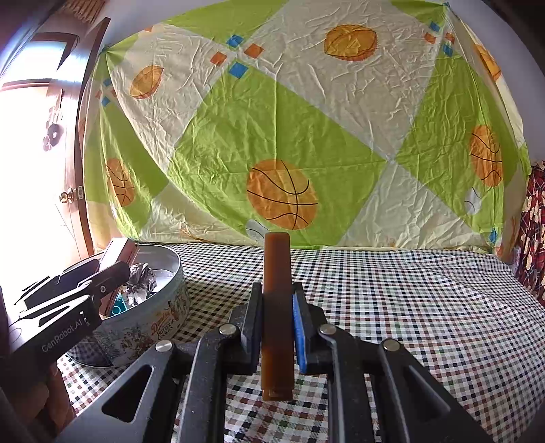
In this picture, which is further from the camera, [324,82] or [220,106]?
[220,106]

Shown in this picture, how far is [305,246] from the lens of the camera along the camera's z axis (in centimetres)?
49.4

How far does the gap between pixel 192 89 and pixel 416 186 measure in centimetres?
57.7

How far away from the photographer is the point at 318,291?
1.057 ft

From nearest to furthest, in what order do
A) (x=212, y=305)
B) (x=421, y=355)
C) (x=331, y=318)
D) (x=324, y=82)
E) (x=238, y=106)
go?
(x=421, y=355)
(x=331, y=318)
(x=212, y=305)
(x=324, y=82)
(x=238, y=106)

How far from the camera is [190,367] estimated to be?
0.064m

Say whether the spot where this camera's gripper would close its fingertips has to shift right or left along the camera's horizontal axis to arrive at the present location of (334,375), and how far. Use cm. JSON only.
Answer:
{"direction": "right", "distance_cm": 1.8}

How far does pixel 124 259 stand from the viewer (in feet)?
0.488

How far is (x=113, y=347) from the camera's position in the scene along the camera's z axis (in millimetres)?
151

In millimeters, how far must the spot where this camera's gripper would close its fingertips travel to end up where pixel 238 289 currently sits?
225

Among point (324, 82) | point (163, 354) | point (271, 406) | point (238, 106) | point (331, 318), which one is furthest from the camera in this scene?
point (238, 106)

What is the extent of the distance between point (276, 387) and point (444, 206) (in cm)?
50.9

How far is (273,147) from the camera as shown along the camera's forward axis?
1.365ft

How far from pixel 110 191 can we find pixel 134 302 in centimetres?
54.6

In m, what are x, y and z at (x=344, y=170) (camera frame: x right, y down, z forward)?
(0.145, -0.134, 0.406)

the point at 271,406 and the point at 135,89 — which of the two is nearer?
the point at 271,406

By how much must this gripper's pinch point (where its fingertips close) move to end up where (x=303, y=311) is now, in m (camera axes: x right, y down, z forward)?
(0.012, -0.001, -0.038)

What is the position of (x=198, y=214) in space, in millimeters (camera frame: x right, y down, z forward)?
(-203, -54, 526)

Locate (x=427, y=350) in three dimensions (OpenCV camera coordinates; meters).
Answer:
(0.177, 0.135, 0.167)

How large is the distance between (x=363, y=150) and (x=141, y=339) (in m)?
0.489

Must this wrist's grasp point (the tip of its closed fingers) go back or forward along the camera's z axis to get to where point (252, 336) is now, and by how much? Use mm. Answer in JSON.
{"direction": "back", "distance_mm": 53}

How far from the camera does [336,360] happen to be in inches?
2.41

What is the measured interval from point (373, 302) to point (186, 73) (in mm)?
649

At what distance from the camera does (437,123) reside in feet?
1.035

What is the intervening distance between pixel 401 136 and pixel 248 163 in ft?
1.131

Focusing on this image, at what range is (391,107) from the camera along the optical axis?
13.23 inches

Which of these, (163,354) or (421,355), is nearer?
(163,354)
